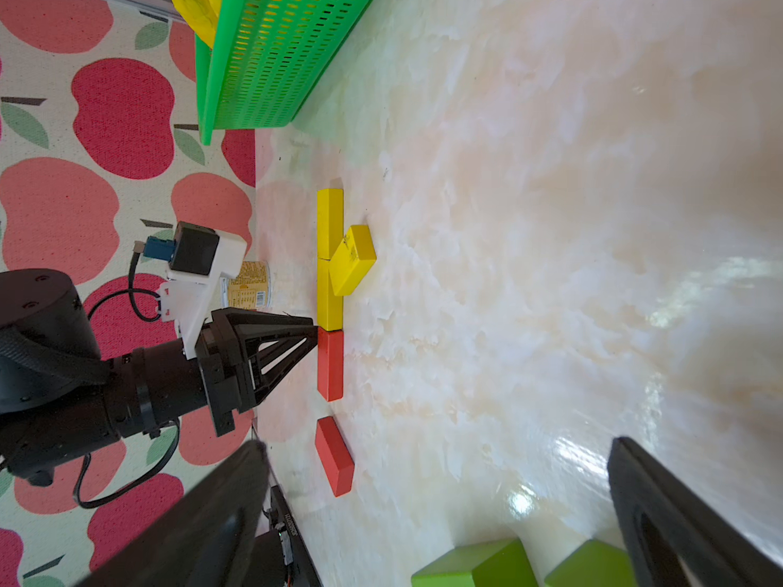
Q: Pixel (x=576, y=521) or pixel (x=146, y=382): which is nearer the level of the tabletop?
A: pixel (x=576, y=521)
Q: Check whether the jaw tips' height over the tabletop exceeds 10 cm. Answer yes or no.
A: no
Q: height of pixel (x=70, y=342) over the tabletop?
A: approx. 18.0 cm
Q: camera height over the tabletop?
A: approx. 12.8 cm
